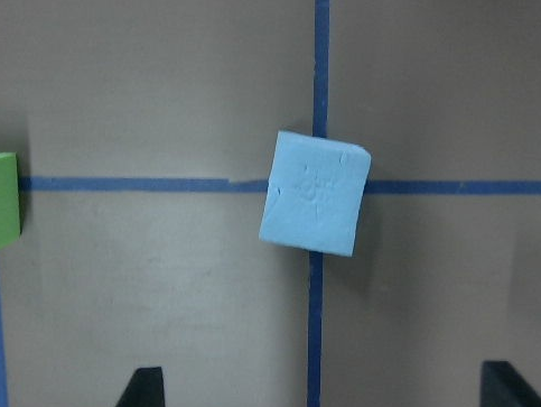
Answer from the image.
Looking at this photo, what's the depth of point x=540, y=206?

approx. 36.2 cm

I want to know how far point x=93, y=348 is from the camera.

approx. 39.3 cm

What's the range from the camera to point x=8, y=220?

approx. 36.5 cm

